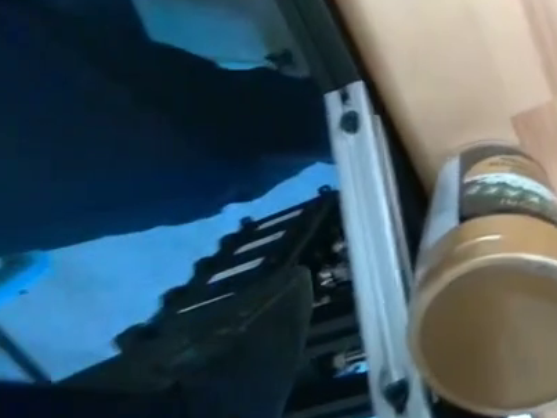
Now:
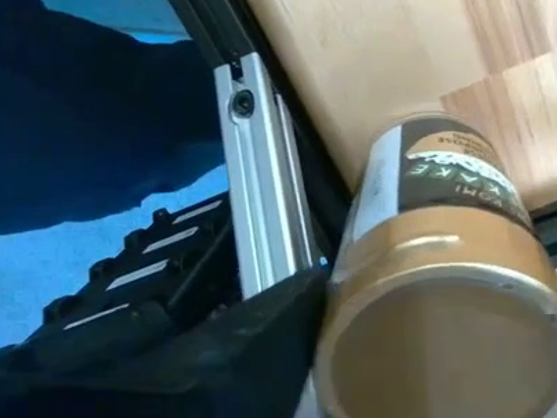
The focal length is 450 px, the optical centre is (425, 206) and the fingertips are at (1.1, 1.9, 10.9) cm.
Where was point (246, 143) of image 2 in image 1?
[353, 154]
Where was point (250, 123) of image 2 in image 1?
[356, 138]
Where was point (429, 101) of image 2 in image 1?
[502, 121]
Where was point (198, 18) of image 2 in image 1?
[317, 51]
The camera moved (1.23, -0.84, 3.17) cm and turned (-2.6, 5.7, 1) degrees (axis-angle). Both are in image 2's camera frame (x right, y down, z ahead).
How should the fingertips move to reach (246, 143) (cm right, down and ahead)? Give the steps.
Match in image 1: (353, 154)
Lens distortion: small
With the camera's turn undone = (353, 154) rotated by (2.6, -5.7, -1) degrees = (304, 134)
Parallax in x = 304 − 246 = 58 px
Pixels from centre = 304 − 425 = -121 px
Depth = (focal length × move right − pixels from centre × move ahead) / parallax = (450 × 1.23 − (-121) × 3.17) / 58 = (553.5 − (-383.57)) / 58 = 937.07 / 58 = 16.2 cm
Right of the camera = (x − centre x) × depth / focal length = (246 − 425) × 16.2 / 450 = -6.4 cm
Down from the camera = (y − centre y) × depth / focal length = (143 − 206) × 16.2 / 450 = -2.3 cm
Offset = (right, down, depth) − fingertips = (-6.4, -2.3, 16.2) − (1.1, 1.9, 10.9) = (-7.5, -4.2, 5.3) cm
Would the fingertips close on that exact spot? no
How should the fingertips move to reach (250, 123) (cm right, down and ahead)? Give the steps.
Match in image 1: (356, 138)
Lens distortion: small
With the camera's turn undone = (356, 138) rotated by (2.6, -5.7, -1) degrees = (307, 117)
Parallax in x = 307 − 250 = 57 px
Pixels from centre = 307 − 425 = -118 px
Depth = (focal length × move right − pixels from centre × move ahead) / parallax = (450 × 1.23 − (-118) × 3.17) / 57 = (553.5 − (-374.06)) / 57 = 927.56 / 57 = 16.3 cm
Right of the camera = (x − centre x) × depth / focal length = (250 − 425) × 16.3 / 450 = -6.3 cm
Down from the camera = (y − centre y) × depth / focal length = (123 − 206) × 16.3 / 450 = -3.0 cm
Offset = (right, down, depth) − fingertips = (-6.3, -3.0, 16.3) − (1.1, 1.9, 10.9) = (-7.4, -4.9, 5.4) cm
Would the fingertips close on that exact spot? no
